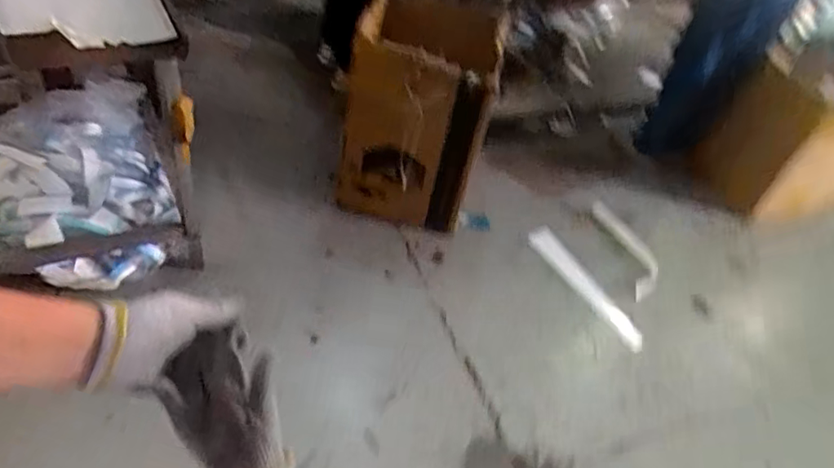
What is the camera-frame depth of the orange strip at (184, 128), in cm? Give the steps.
Opposite edges: (183, 92), (187, 164)
True size across the view: about 17.6 cm
Size in pixels = sqrt((187 - 183)^2 + (164 - 92)^2) = 72 px
Focal length: about 570 px
Distance from the camera = focal length * true size / size in pixels = 570 * 17.6 / 72 = 139.3 cm
